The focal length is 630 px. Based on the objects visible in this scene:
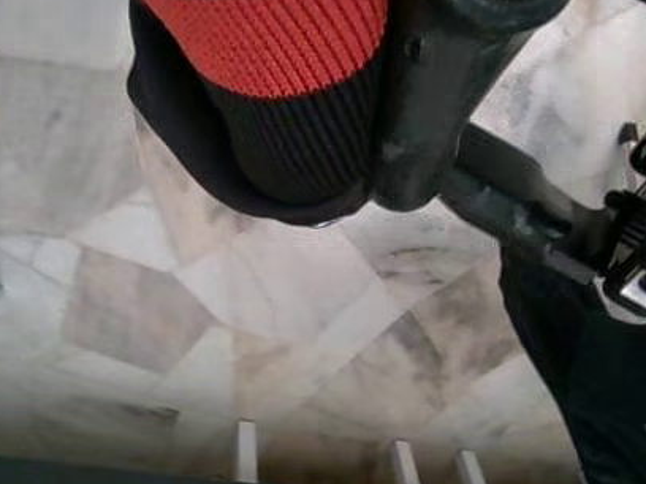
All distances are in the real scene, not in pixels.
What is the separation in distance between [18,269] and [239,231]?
1.251ft

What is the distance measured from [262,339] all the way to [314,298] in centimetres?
14.3

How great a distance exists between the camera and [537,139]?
3.435ft

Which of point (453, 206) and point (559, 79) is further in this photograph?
point (559, 79)

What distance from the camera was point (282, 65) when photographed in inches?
2.56

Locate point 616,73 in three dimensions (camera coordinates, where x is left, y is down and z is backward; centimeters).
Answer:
(-46.4, -26.7, -99.1)

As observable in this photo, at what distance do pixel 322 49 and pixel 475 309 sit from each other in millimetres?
1256

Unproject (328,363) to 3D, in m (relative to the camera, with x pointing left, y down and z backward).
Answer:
(-0.010, 0.250, -1.308)

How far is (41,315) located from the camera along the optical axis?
1.128 m

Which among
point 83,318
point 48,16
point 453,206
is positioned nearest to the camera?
point 453,206

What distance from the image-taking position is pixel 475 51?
67 millimetres

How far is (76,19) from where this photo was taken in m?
0.840

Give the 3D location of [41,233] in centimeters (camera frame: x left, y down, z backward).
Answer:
(46.1, -1.4, -102.5)

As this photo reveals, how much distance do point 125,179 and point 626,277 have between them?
0.929 meters

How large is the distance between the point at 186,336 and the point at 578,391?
71.7cm

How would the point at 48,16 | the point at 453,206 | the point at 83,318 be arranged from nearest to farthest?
the point at 453,206 < the point at 48,16 < the point at 83,318

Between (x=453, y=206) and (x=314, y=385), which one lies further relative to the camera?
(x=314, y=385)

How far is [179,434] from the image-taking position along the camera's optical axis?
1.382 metres

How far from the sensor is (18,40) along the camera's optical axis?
84.6cm

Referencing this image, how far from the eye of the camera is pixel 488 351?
135.8cm

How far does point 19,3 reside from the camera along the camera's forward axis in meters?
0.819

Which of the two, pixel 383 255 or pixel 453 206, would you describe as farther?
pixel 383 255

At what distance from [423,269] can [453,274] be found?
0.206 ft
